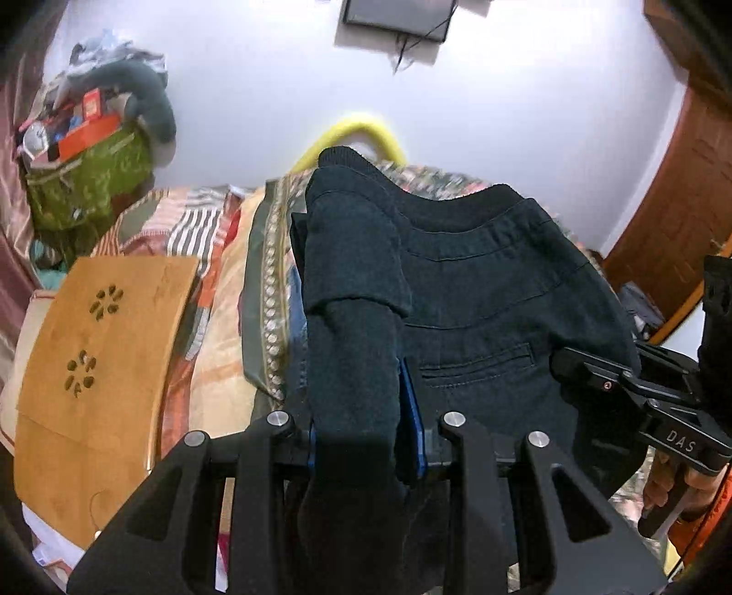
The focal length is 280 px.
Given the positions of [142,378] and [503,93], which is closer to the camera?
[142,378]

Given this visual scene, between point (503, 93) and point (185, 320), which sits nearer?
point (185, 320)

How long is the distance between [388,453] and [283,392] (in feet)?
0.820

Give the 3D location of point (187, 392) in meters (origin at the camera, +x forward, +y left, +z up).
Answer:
(0.319, 0.255, -0.138)

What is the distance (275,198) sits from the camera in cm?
51.2

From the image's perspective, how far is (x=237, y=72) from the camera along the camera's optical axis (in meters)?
0.783

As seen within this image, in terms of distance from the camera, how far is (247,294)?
14.06 inches

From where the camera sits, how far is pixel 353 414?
0.076 metres

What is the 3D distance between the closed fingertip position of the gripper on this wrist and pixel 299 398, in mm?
52

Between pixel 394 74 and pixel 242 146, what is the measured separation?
0.728 metres

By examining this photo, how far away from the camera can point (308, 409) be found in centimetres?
7.9

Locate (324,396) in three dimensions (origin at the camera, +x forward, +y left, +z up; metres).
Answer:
(0.079, 0.013, -0.030)

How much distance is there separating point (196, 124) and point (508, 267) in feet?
4.446

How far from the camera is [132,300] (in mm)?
338

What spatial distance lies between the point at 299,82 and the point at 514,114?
999 millimetres

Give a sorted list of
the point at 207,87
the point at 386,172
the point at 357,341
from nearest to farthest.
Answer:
the point at 357,341, the point at 386,172, the point at 207,87

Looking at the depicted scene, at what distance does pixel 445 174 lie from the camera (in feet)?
1.961

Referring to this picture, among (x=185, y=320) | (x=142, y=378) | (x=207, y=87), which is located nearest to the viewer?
(x=142, y=378)

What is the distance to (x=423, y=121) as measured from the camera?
3.511ft

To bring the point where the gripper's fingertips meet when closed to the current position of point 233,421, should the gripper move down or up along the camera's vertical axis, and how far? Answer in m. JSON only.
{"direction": "down", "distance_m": 0.103}

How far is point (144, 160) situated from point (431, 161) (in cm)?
138.0

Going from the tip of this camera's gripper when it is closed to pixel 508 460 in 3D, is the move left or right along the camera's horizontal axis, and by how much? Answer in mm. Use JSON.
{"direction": "right", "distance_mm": 37}

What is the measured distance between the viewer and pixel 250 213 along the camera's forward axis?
50.1cm

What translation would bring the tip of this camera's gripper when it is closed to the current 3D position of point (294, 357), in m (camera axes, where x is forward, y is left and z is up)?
(0.180, 0.085, -0.037)

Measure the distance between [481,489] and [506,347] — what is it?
0.103m

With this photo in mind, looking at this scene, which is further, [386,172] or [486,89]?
[486,89]

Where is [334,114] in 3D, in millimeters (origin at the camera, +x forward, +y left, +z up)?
(1014, 146, 762)
